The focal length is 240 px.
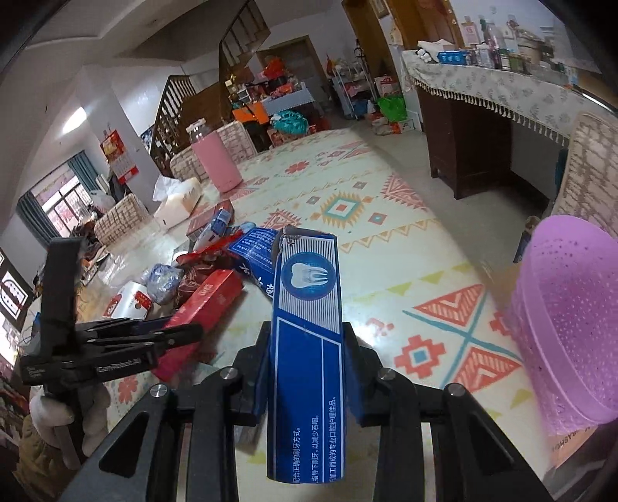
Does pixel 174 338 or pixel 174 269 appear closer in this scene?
pixel 174 338

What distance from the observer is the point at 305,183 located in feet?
1.282

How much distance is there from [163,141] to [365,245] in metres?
4.136

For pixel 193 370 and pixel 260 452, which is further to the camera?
pixel 193 370

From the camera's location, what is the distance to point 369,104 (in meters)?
2.979

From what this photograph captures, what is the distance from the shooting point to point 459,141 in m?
1.017

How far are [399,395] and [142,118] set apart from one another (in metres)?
5.515

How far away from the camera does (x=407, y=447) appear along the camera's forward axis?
0.045m

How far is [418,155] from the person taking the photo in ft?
6.101

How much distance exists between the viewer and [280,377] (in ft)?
0.301

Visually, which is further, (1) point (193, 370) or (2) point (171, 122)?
(2) point (171, 122)

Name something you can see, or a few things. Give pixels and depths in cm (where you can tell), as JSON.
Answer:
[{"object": "blue toothpaste box", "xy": [307, 282], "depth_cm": 11.7}, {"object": "cluttered sideboard", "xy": [502, 85]}, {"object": "purple perforated basket", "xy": [568, 328]}]

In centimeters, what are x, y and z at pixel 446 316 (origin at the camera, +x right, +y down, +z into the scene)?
(10.8, 3.8, 15.5)

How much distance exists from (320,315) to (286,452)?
64 millimetres

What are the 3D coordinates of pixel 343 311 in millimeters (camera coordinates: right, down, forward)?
(32, 38, 195)

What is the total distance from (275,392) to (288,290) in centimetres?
4.8

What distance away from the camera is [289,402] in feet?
0.281

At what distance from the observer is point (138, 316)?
25.3 cm
